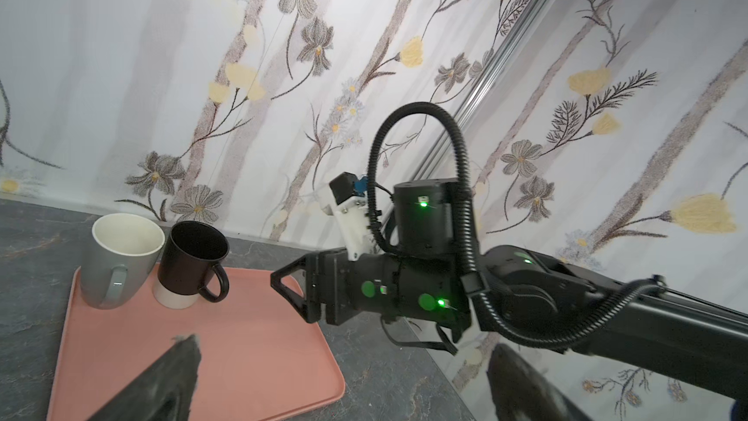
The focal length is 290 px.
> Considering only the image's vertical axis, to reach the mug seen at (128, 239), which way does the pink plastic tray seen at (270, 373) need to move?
up
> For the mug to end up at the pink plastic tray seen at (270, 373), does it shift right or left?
right
